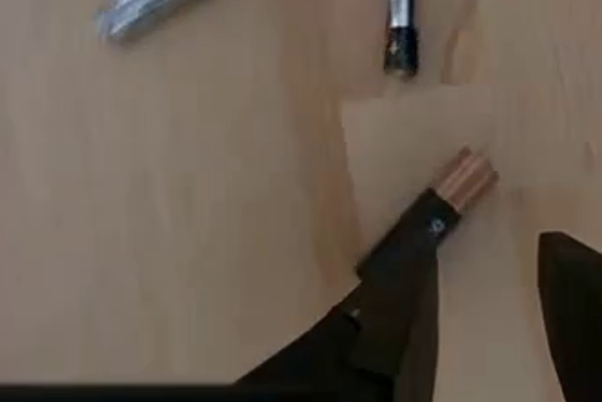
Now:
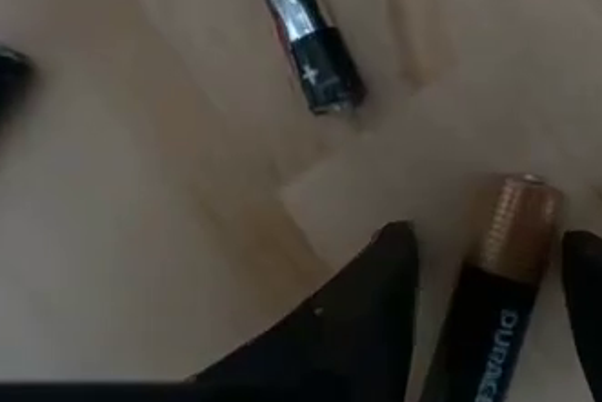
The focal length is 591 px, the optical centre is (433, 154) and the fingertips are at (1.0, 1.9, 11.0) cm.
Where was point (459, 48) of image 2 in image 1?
[476, 73]
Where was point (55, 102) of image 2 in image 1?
out of view
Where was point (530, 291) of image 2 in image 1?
[456, 216]
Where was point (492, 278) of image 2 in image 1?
[439, 200]
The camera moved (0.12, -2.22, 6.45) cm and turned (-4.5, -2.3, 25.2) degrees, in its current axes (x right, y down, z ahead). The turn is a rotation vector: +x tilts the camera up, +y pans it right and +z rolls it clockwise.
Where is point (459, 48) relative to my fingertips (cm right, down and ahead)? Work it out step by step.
Same point in image 1: (476, 73)
Lens distortion: small
With the camera's turn undone = (476, 73) rotated by (4.5, 2.3, -25.2) degrees = (451, 10)
Parallax in y = 10 - 48 = -38 px
Pixels from centre = 10 - 154 = -144 px
Depth = (focal length · move down - pixels from centre · move ahead) / parallax = (591 · (-2.22) - (-144) · 6.45) / (-38) = (-1312.02 - (-928.8)) / (-38) = -383.22 / (-38) = 10.1 cm
Right of the camera = (x - centre x) · depth / focal length = (459 - 433) · 10.1 / 591 = 0.4 cm
Down from the camera = (y - centre y) · depth / focal length = (48 - 154) · 10.1 / 591 = -1.8 cm
From the fingertips = (right, down, depth) - fingertips = (0.4, -1.8, 10.1) - (1.0, 1.9, 11.0) = (-0.6, -3.7, -0.9) cm
Between the fingers? no
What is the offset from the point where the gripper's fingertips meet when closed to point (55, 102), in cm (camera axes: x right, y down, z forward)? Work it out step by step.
Same point in image 1: out of view, so can't triangulate
Depth by eye ≈ 9.7 cm
Right of the camera = (x - centre x) · depth / focal length = (55 - 433) · 9.7 / 591 = -6.2 cm
Down from the camera = (y - centre y) · depth / focal length = (102 - 154) · 9.7 / 591 = -0.9 cm
From the fingertips = (right, down, depth) - fingertips = (-6.2, -0.9, 9.7) - (1.0, 1.9, 11.0) = (-7.2, -2.8, -1.3) cm
Between the fingers? no
